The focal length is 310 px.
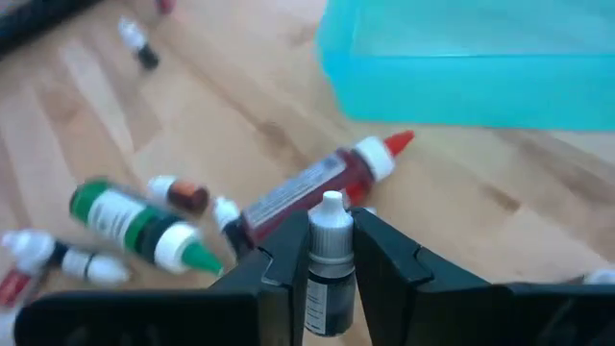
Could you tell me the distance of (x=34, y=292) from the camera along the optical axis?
217mm

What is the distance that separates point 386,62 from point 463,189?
0.093 m

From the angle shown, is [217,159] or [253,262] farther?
[217,159]

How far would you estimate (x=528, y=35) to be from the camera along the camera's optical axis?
0.249 meters

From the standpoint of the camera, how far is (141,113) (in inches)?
11.52

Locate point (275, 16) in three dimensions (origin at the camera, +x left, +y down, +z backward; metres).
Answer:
(0.032, -0.163, -0.328)

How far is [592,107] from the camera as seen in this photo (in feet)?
0.595

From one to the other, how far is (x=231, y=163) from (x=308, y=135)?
64 mm

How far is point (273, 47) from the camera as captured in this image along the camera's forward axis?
303 millimetres

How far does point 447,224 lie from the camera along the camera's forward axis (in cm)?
18.9

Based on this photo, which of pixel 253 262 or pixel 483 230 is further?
pixel 483 230

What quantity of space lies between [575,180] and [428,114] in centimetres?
9.4

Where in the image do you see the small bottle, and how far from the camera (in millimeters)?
[327,261], 99 millimeters

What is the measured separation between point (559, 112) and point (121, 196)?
28.4 cm

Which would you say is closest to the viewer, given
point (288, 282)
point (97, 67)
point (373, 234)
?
point (288, 282)

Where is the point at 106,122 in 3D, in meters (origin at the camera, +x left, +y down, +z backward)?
(0.190, -0.047, -0.296)

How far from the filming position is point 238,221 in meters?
0.197

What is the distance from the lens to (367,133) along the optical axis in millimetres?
232
